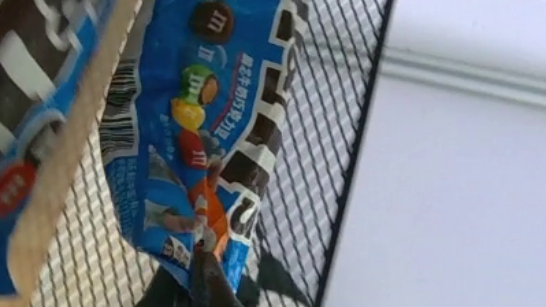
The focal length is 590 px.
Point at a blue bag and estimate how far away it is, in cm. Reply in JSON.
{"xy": [196, 103], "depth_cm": 14.1}
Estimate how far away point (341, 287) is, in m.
0.747
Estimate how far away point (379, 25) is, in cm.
18.4
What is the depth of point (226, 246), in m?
0.144
